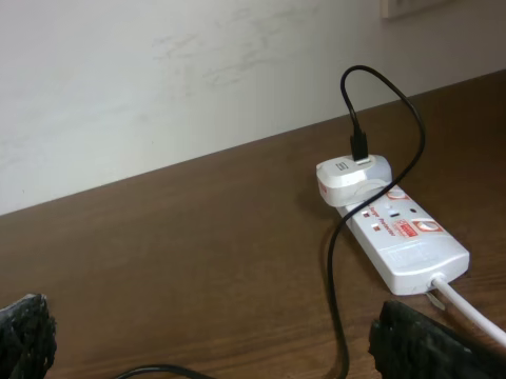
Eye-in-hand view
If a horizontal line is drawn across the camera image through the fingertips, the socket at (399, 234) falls above it.
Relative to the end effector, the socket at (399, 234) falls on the right.
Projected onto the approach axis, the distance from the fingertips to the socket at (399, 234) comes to 18.4 centimeters.
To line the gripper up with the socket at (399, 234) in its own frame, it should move 15.8 centimeters right and 8.9 centimeters down.
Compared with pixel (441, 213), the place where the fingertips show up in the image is lower.
